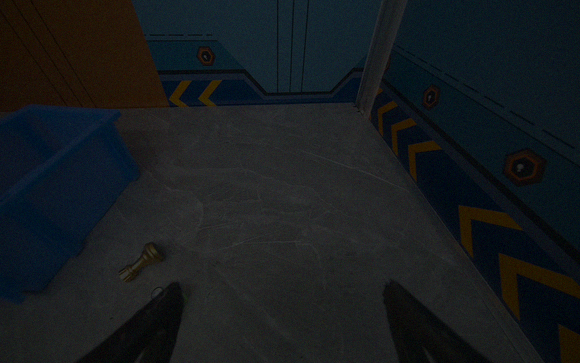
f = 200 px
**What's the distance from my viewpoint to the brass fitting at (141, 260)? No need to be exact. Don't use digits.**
Twenty-six centimetres.

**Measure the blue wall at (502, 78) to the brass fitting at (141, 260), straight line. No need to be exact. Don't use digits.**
Fifty-three centimetres.

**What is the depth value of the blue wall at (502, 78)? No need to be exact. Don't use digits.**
Twenty-eight centimetres.

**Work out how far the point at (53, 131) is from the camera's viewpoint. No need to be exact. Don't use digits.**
Thirty-five centimetres.

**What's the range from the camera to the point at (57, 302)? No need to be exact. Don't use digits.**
Twenty-four centimetres.

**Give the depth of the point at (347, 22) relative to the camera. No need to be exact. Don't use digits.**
Fifty-one centimetres.

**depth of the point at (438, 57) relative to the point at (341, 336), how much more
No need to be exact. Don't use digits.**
Sixteen centimetres.

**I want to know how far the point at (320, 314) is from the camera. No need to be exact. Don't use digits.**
Twenty-four centimetres.

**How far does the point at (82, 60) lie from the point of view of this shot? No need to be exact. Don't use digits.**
Fifty-one centimetres.

